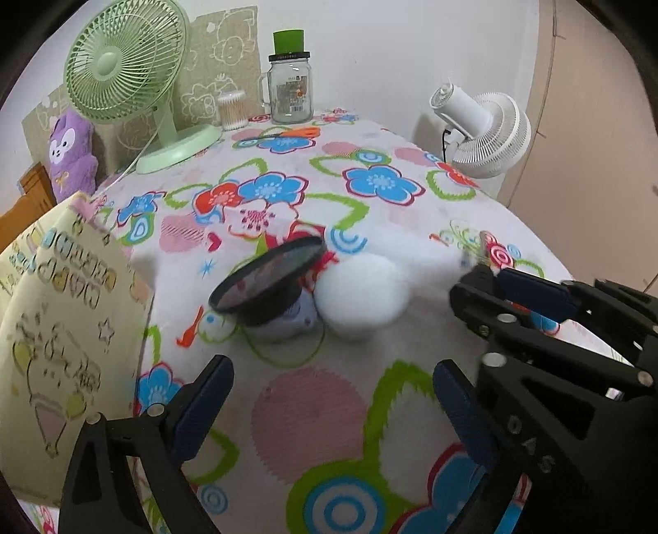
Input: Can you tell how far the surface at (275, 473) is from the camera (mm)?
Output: Its depth is about 92 mm.
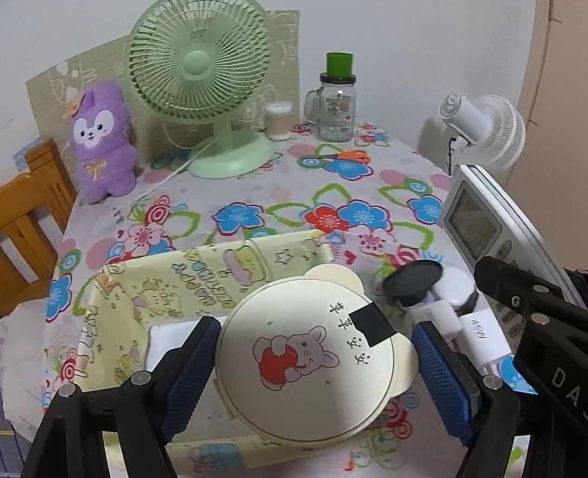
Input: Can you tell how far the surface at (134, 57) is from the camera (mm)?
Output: Its depth is about 286 mm.
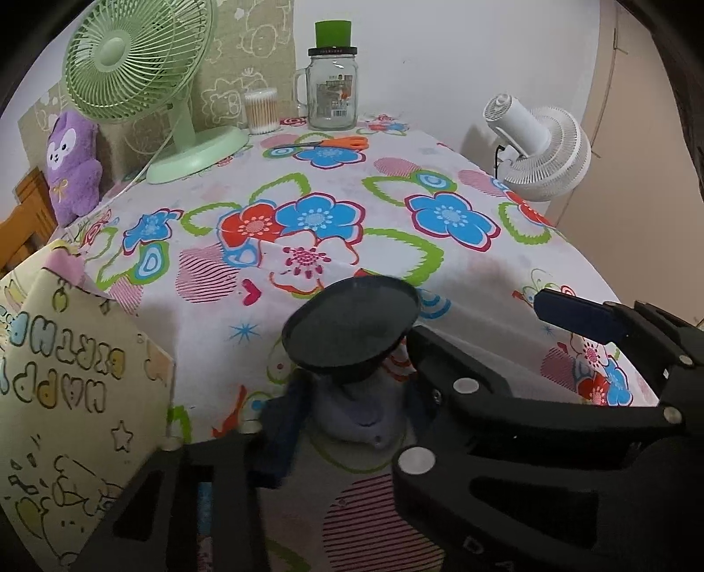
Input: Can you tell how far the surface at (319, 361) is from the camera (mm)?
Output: Its depth is about 102 mm.
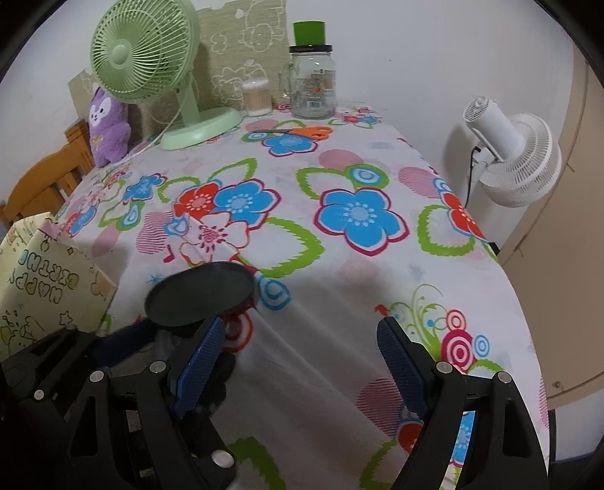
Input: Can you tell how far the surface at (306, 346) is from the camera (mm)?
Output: Its depth is about 129 mm.
